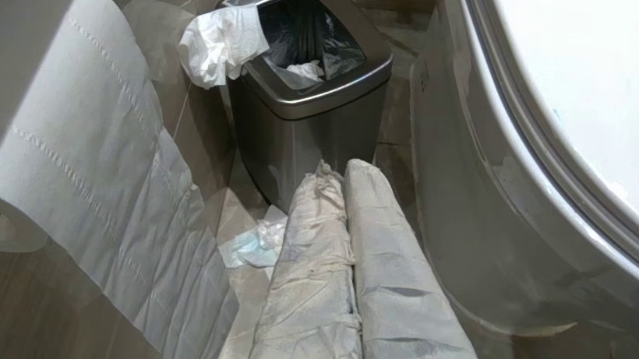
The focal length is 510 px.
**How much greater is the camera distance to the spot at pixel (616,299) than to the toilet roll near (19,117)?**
20.8cm

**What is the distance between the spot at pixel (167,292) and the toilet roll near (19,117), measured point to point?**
17.4cm

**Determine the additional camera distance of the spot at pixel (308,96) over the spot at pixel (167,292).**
27.0cm

